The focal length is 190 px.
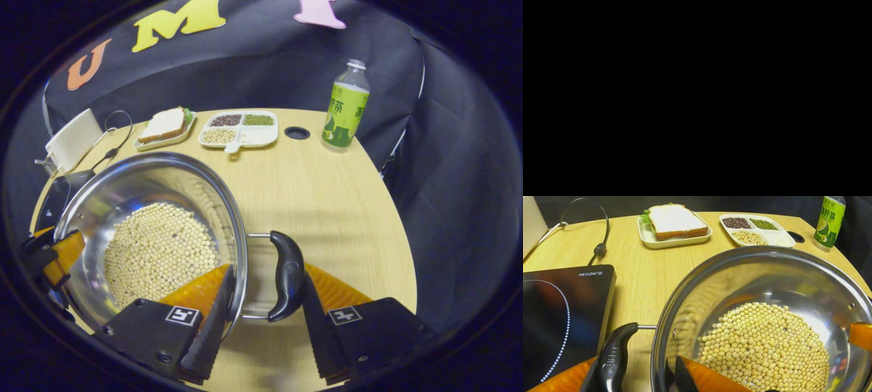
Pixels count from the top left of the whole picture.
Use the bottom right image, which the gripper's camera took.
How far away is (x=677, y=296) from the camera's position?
154 mm

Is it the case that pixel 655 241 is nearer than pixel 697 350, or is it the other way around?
pixel 697 350

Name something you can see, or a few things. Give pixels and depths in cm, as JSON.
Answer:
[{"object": "tray", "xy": [653, 241], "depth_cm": 33.6}]

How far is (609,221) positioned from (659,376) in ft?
1.528

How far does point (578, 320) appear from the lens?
0.151 meters

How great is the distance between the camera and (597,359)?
0.114 metres

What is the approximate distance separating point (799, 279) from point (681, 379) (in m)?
0.199

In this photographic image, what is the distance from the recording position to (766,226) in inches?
15.08

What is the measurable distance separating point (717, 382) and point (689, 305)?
8.1cm

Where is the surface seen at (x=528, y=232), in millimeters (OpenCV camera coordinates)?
(-395, -171, 283)

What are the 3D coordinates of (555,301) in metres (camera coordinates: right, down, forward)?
(-0.156, 0.012, 0.162)

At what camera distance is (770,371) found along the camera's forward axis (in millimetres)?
170

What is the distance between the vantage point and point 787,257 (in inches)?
8.25

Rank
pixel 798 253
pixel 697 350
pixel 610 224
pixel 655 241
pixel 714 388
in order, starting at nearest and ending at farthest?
1. pixel 714 388
2. pixel 697 350
3. pixel 798 253
4. pixel 655 241
5. pixel 610 224

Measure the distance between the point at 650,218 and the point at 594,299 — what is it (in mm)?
252

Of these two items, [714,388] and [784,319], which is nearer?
[714,388]

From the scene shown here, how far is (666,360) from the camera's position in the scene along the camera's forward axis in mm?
120

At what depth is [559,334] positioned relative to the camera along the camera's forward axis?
0.136 m
